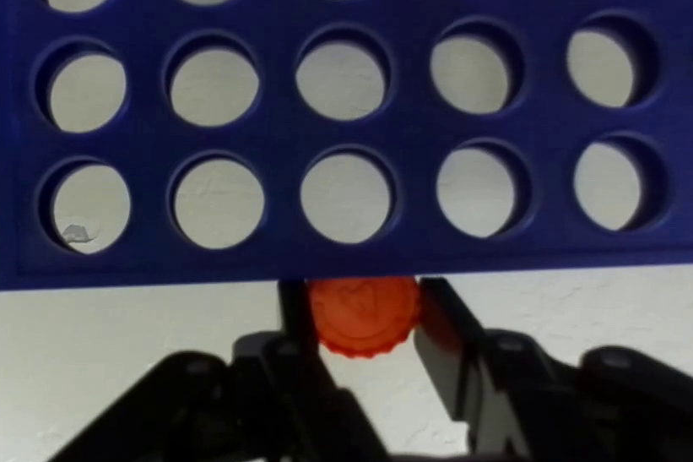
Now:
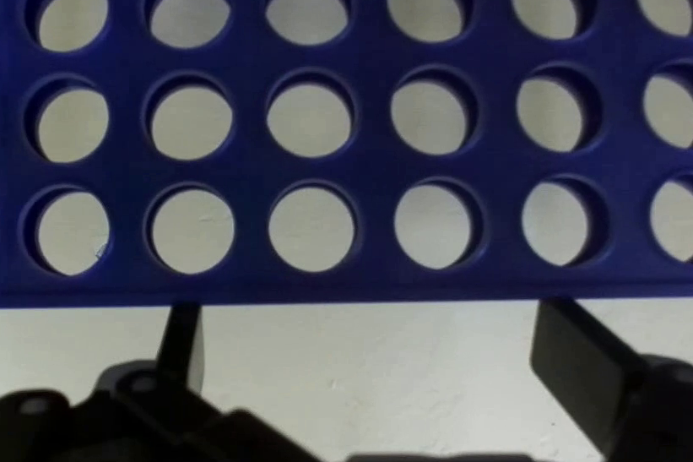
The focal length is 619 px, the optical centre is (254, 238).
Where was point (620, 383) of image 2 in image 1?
on the gripper
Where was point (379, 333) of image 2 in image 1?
hidden
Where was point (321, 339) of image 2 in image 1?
hidden
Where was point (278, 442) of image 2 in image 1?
on the gripper
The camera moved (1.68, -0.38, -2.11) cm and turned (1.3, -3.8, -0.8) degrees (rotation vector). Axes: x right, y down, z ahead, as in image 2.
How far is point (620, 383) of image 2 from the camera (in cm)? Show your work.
Match in image 1: it moves with the camera, so can't triangulate
Depth ~ 12.4 cm
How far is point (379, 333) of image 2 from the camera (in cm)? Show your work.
Match in image 1: hidden, so can't triangulate
Depth ~ 33.0 cm
